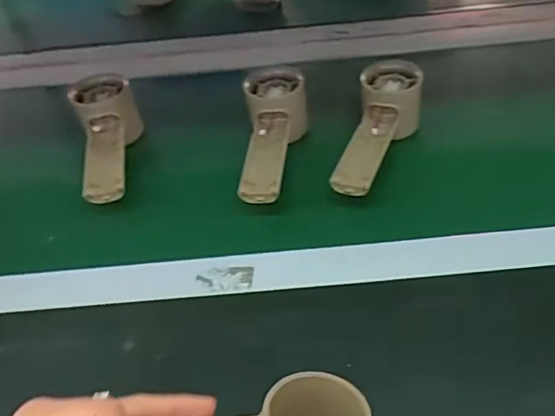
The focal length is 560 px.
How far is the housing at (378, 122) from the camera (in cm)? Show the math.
Endpoints: (401, 59), (360, 196)
Real size ≈ 13.1 cm
Size in the image = √((401 − 360)² + (196 − 59)²) = 143 px
Depth = focal length × real size ÷ size in the image = 560 × 13.1 ÷ 143 = 51.3 cm
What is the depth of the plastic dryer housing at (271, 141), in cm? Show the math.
Endpoints: (277, 66), (271, 203)
Real size ≈ 12.9 cm
Size in the image = √((277 − 271)² + (203 − 66)²) = 137 px
Depth = focal length × real size ÷ size in the image = 560 × 12.9 ÷ 137 = 52.7 cm
